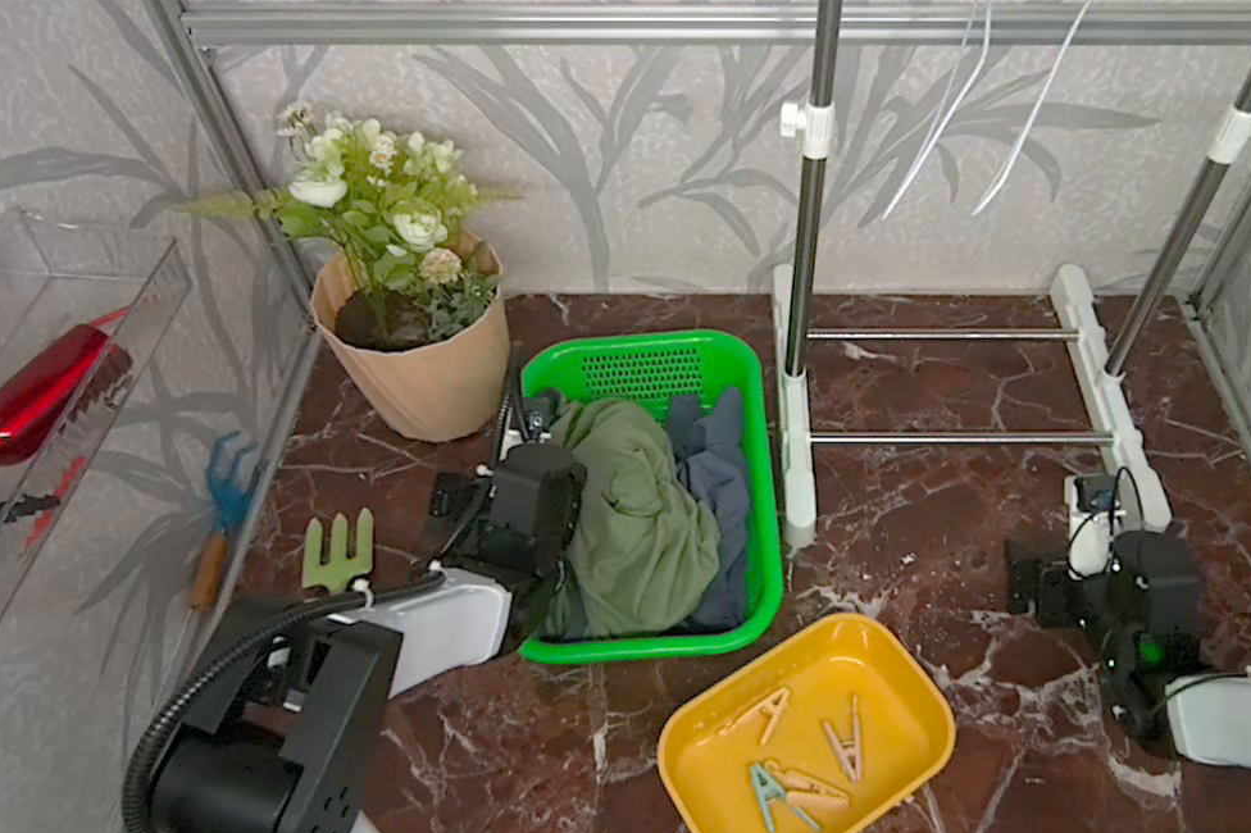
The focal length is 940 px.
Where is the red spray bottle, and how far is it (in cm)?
(53, 387), 68.6 cm
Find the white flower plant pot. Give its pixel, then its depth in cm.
(405, 268), 96.8 cm
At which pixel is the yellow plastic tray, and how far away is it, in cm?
(809, 734), 86.4 cm
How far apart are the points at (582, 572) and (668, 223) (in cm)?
49.2
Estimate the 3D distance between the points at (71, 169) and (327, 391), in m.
0.38
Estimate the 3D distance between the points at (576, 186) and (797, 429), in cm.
40.2
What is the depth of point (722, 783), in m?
0.84
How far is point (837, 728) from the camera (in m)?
0.86
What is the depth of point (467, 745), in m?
0.87
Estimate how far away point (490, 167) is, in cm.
112.4
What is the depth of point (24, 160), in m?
0.79
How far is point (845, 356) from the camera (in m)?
1.18
